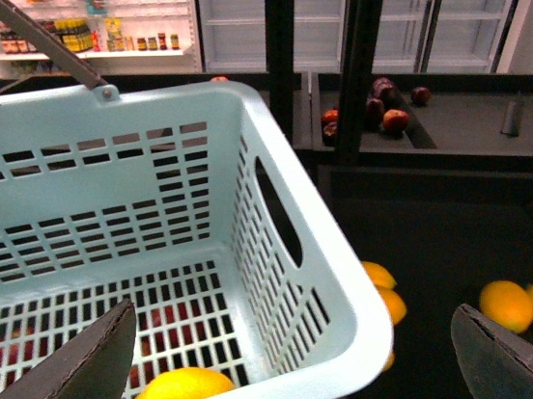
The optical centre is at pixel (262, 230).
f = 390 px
where is the lemon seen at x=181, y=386 relative to the camera? answer as x, y, z in centimeters, using x forward, y left, z up.
Answer:
[28.2, 6.0, -11.6]
